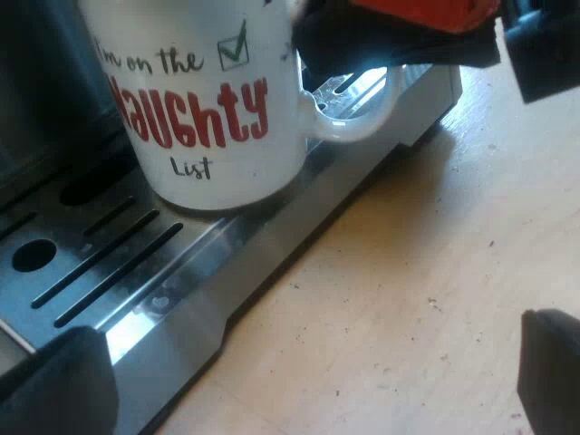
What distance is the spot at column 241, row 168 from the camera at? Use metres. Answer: 0.230 metres
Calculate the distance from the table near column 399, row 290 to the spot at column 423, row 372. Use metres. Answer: 0.046 metres
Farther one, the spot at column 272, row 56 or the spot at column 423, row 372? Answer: The spot at column 423, row 372
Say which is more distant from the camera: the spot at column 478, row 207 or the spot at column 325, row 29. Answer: The spot at column 478, row 207
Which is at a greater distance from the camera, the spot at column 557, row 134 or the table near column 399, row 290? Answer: The spot at column 557, row 134
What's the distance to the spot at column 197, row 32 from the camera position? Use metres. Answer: 0.182 metres
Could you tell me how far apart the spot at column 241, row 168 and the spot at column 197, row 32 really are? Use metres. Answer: 0.063 metres
